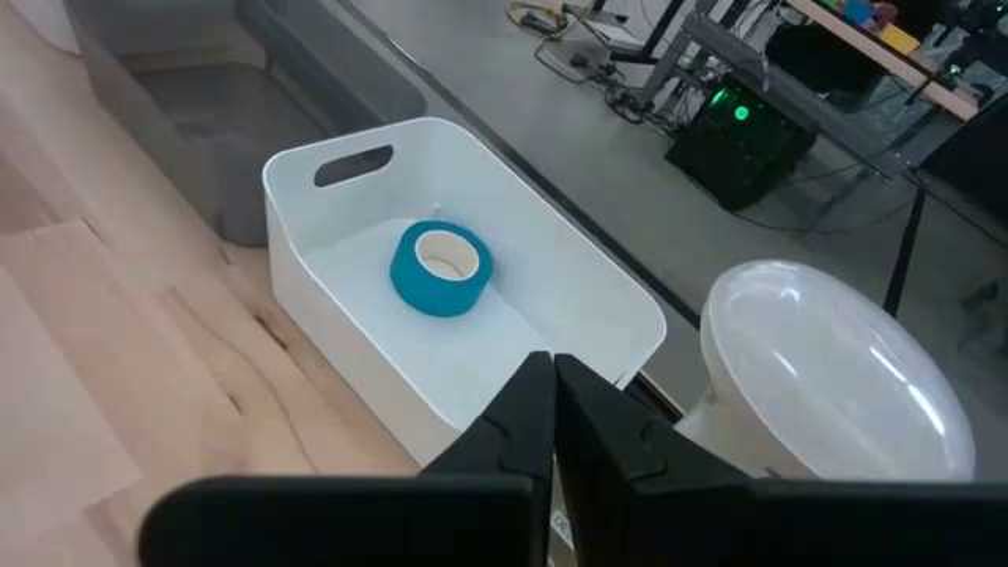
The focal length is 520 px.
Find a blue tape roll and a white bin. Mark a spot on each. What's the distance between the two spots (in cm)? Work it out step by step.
Blue tape roll: pixel (443, 262), depth ≈ 33.2 cm
White bin: pixel (426, 364), depth ≈ 30.2 cm
Gap in the image plane ≈ 6.2 cm
Depth gap = 33.2 − 30.2 = 3.0 cm
Total distance = √(gap in the image plane² + depth gap²) = √(6.2² + 3.0²) = 6.9 cm
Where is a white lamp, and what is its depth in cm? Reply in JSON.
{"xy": [830, 403], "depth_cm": 14.8}
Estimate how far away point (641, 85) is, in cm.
303.8
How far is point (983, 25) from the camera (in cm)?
213.5
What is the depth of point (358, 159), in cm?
31.8
